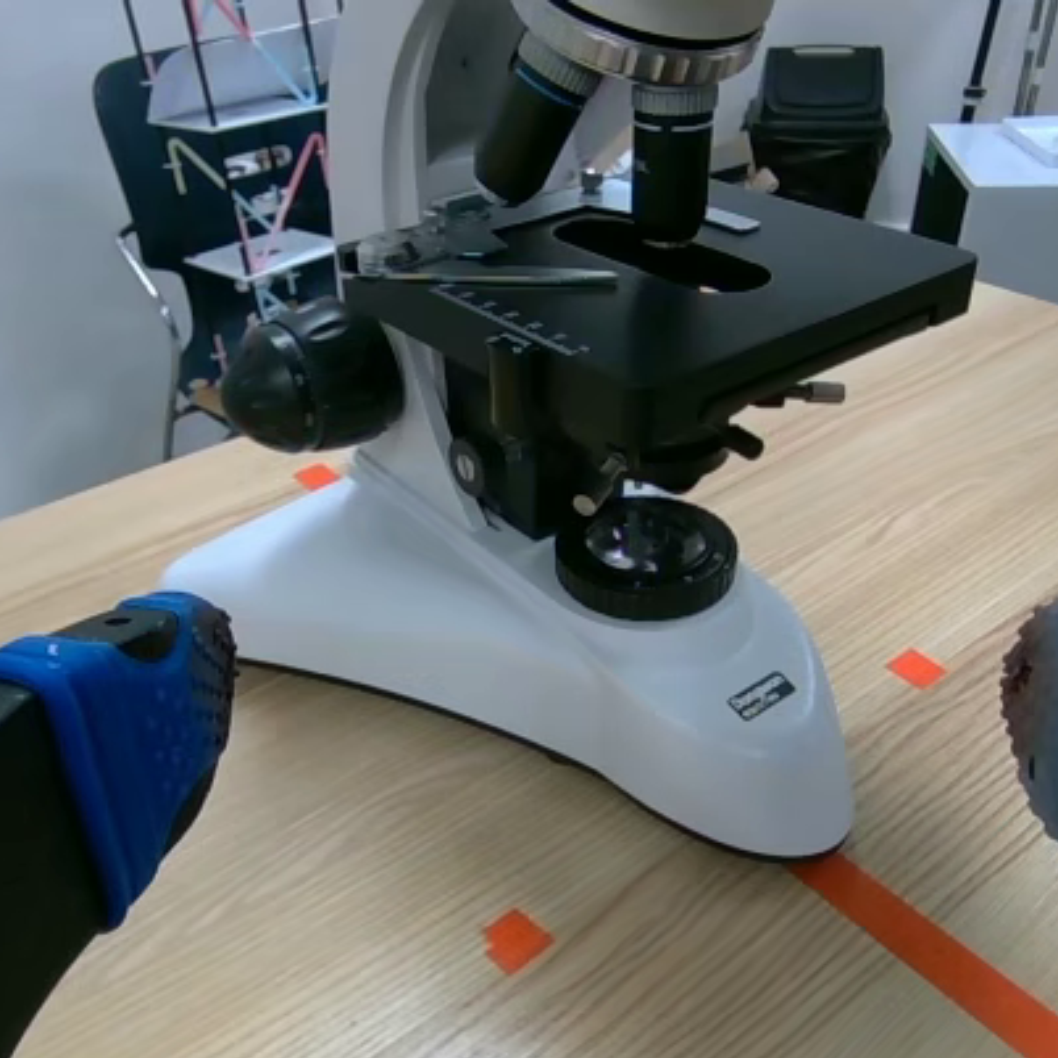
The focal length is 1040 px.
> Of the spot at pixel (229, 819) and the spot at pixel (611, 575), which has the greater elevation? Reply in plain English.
The spot at pixel (611, 575) is higher.
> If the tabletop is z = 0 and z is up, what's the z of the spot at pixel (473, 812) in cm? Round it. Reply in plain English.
Its height is 0 cm.
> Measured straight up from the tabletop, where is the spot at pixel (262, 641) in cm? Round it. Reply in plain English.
It's 3 cm up.
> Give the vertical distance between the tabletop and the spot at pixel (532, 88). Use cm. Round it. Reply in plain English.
It's 23 cm up.
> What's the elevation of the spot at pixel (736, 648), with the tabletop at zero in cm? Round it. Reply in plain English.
Its height is 6 cm.
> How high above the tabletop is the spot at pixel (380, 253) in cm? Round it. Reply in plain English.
Its height is 19 cm.
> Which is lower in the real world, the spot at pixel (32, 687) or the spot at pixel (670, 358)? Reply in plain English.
The spot at pixel (670, 358) is lower.
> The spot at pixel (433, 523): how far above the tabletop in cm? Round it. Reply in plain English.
It's 7 cm up.
